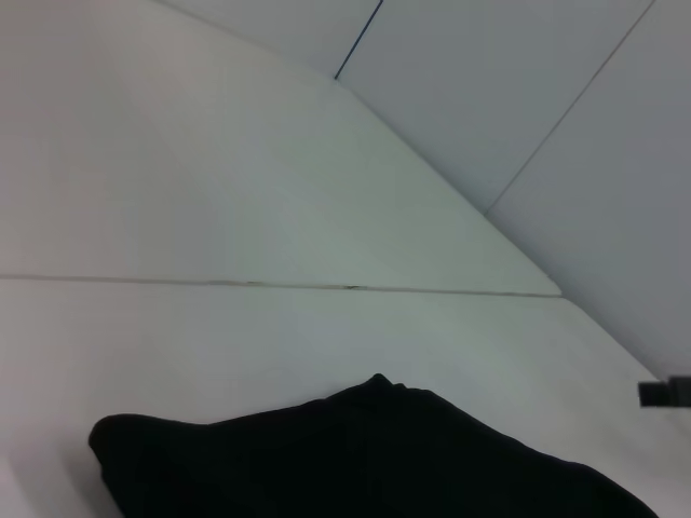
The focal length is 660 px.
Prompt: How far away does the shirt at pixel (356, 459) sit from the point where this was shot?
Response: 0.360 metres

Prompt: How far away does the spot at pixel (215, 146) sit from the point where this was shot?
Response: 0.630 metres

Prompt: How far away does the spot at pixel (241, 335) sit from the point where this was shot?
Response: 0.411 metres

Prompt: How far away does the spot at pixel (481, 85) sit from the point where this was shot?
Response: 1.004 metres

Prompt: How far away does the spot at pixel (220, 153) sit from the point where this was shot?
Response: 0.623 metres

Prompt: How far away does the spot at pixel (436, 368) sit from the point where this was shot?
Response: 0.523 metres

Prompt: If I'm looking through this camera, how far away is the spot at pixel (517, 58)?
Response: 0.969 metres

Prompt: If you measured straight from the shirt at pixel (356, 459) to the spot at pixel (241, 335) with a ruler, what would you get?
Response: 0.107 metres

